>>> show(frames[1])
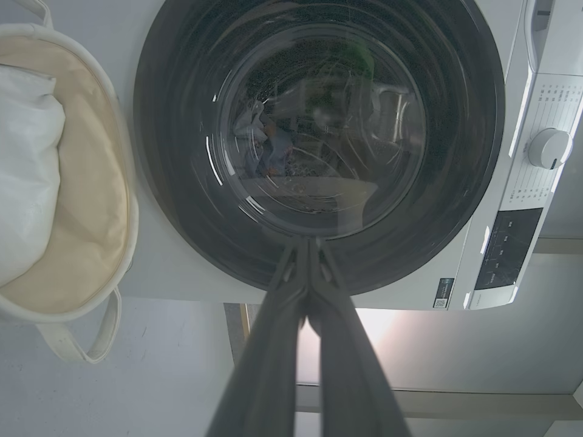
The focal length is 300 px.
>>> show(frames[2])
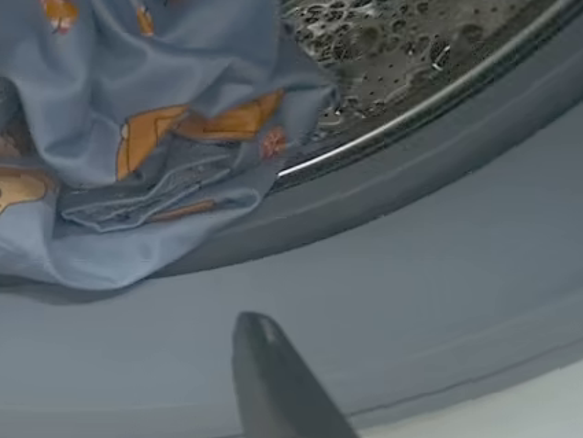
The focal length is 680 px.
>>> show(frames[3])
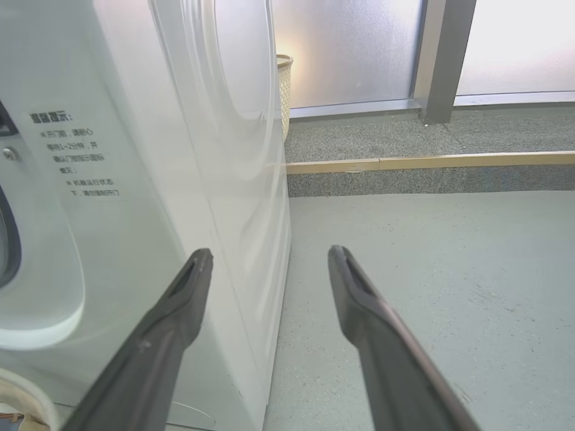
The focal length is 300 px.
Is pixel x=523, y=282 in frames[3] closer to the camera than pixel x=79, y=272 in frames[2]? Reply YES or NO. NO.
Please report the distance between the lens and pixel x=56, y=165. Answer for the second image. 0.206 meters.
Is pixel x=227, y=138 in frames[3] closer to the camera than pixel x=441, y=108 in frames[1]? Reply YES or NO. YES.
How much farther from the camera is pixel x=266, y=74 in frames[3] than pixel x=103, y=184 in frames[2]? 0.218 meters.
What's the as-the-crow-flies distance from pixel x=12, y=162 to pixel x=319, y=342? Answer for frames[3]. 0.518 meters.
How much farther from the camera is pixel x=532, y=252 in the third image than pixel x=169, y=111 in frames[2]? 0.462 meters.
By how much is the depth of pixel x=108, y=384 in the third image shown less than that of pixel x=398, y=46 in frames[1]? 0.309 meters.
